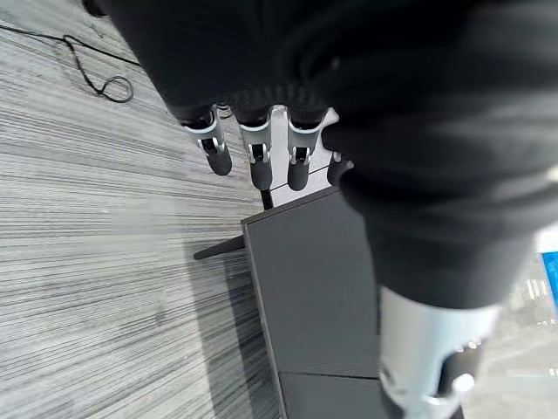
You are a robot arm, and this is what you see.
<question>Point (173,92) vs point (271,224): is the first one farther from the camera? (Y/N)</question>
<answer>N</answer>
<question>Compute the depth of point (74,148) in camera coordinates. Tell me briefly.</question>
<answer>Point (74,148) has a depth from the camera of 602 millimeters.</answer>
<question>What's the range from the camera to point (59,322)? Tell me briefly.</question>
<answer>In this image, the depth of point (59,322) is roughly 512 millimeters.</answer>
